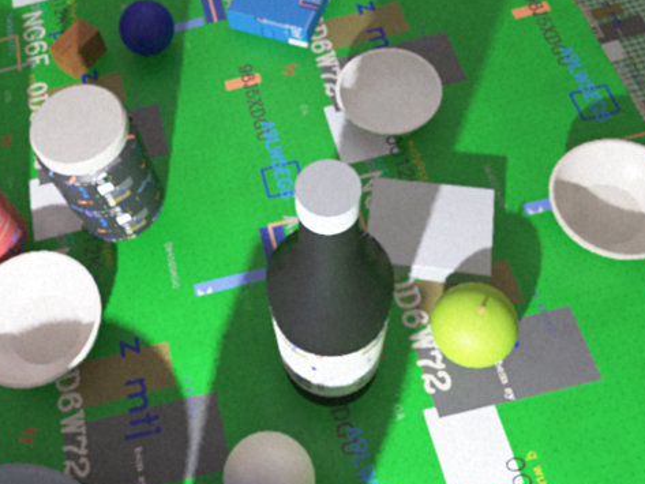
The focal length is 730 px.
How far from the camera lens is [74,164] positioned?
53.0 centimetres

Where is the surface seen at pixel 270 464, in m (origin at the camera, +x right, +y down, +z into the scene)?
(-0.037, 0.153, 0.515)

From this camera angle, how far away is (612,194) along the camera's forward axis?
66.4 centimetres

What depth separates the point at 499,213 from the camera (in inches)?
26.08

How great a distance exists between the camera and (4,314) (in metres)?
0.62

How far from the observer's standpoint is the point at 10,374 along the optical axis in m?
0.59

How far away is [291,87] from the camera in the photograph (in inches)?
28.34

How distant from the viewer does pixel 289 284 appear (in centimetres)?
41.0

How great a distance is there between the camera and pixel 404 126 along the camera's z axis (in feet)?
2.27

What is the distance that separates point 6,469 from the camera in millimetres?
488
